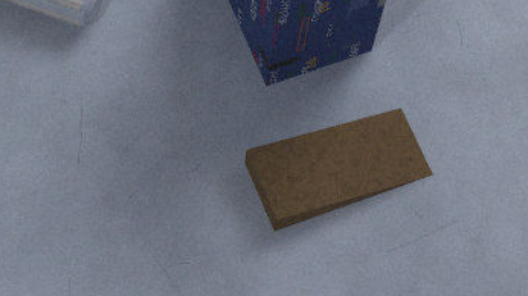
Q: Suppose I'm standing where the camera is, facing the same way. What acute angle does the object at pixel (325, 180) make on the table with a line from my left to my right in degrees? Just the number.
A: 22
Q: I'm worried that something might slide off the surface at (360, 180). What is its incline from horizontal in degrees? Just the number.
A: 11
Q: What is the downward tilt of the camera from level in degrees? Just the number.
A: 67
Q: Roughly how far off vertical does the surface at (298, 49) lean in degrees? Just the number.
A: 0
